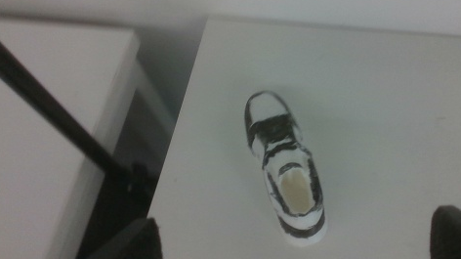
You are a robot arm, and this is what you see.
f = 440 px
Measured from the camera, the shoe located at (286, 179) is 39.6 cm away.
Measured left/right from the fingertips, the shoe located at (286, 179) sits 0.3 cm to the left.
